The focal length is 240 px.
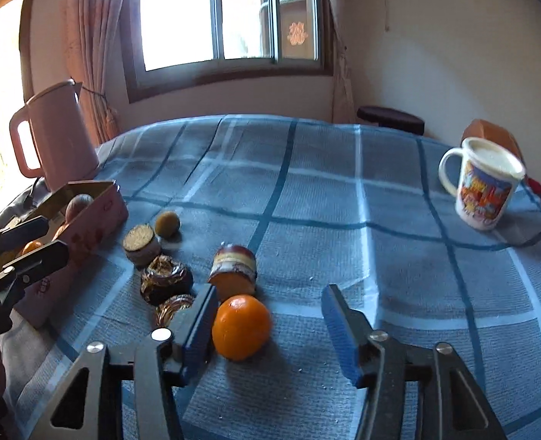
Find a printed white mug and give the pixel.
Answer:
(484,189)

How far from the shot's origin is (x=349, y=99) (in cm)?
200.7

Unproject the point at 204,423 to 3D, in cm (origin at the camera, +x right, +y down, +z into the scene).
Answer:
(-3.8, 11.5, 9.3)

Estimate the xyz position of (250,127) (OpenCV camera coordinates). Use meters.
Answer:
(-0.034, -0.154, 0.369)

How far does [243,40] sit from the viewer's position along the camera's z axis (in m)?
1.300

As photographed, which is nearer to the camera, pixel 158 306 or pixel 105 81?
pixel 158 306

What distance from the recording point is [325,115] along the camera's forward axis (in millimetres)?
2112

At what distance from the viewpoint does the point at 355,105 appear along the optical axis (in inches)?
86.86

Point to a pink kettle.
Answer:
[56, 132]

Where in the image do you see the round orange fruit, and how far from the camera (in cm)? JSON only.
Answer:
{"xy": [240, 325], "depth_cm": 12.2}

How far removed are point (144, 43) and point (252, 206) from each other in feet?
4.290

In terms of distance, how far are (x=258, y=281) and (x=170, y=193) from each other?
193 millimetres

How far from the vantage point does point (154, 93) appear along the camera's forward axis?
99.8 cm

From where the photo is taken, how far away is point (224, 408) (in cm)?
10.2

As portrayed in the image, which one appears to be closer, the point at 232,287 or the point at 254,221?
the point at 232,287

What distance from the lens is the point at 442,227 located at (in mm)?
226

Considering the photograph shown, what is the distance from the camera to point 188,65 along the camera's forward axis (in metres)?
1.102

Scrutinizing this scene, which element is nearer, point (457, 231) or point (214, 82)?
point (457, 231)

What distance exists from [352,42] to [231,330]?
2.658m

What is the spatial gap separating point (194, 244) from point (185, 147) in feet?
0.747
